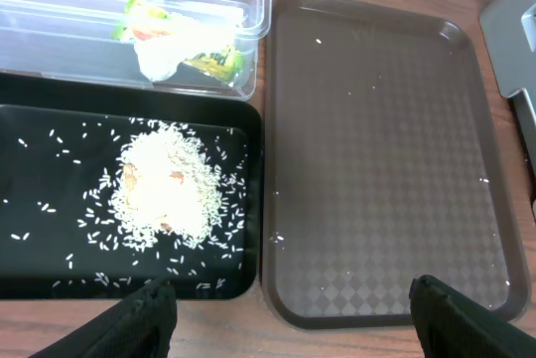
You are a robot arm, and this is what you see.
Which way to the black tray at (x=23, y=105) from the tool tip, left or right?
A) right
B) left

B

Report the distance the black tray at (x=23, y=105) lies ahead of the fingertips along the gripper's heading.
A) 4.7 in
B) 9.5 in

B

